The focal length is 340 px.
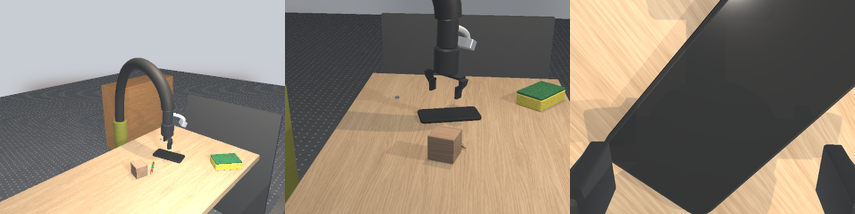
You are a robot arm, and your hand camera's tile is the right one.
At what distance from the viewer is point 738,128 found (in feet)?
0.52

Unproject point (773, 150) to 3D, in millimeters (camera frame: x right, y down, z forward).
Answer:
(30, 22, 164)

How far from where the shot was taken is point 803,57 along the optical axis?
0.471ft

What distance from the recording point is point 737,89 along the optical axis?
5.95 inches

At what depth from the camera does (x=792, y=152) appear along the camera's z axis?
17.4cm

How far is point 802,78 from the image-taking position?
0.484 ft

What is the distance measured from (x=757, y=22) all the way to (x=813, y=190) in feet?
0.33

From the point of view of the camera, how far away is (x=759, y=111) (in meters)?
0.15

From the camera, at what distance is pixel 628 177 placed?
185 mm

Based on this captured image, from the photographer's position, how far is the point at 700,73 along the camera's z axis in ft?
0.49

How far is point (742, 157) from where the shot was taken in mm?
166

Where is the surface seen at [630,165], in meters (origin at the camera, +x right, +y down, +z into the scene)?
(-0.042, 0.030, 0.171)

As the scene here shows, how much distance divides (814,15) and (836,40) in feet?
0.05

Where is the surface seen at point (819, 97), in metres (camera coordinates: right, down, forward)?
(0.048, -0.004, 0.151)
